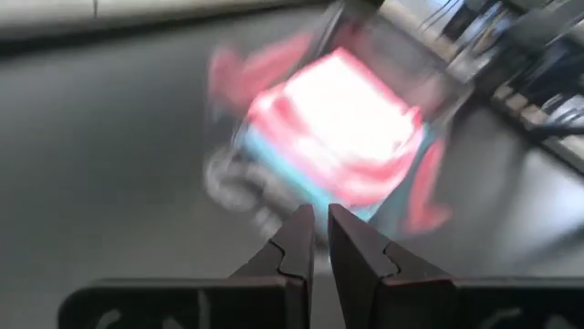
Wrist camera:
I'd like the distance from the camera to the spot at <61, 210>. 0.200 m
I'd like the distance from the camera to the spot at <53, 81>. 0.261 m
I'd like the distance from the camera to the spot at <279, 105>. 0.272 m
